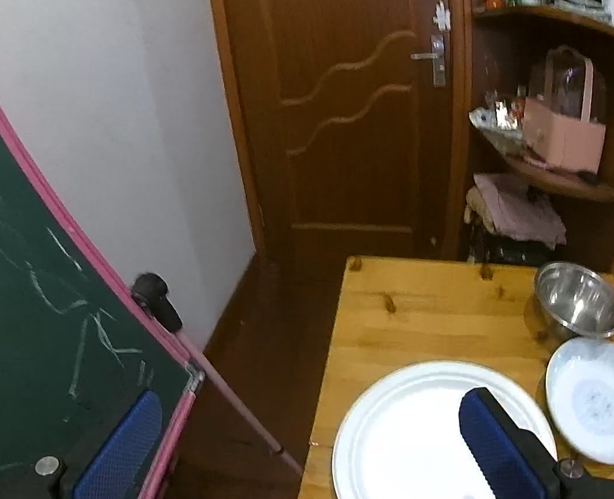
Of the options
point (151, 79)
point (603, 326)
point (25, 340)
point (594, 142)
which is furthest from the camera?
point (151, 79)

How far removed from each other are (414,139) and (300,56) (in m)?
0.533

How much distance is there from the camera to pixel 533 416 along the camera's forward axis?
11.38 inches

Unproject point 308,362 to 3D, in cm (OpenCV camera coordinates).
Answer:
(0.4, 40.1, 122.7)

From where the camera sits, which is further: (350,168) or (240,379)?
(350,168)

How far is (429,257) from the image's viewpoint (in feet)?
5.132

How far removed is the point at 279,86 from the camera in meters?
1.281

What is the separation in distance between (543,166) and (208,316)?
1191 millimetres

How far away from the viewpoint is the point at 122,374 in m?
0.432

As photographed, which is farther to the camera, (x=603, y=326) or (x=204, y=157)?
(x=204, y=157)

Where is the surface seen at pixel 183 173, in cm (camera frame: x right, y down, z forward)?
(-38.5, -24.6, 106.7)

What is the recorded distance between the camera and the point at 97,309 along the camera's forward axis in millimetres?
428

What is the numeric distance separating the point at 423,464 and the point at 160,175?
0.942m

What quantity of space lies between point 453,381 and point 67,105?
83.0cm

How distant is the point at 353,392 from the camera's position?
37.3cm

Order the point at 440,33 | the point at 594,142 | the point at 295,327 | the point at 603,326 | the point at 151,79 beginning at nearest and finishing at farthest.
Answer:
the point at 603,326
the point at 594,142
the point at 151,79
the point at 440,33
the point at 295,327

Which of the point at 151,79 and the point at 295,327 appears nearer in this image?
the point at 151,79

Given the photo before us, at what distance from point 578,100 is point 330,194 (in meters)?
1.044

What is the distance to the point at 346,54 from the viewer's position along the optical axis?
116.5cm

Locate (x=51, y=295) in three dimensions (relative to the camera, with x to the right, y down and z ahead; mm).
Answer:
(-327, 49, 370)

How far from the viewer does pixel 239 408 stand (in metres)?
0.635

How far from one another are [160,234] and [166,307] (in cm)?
50.3

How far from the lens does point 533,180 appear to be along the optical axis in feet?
2.407
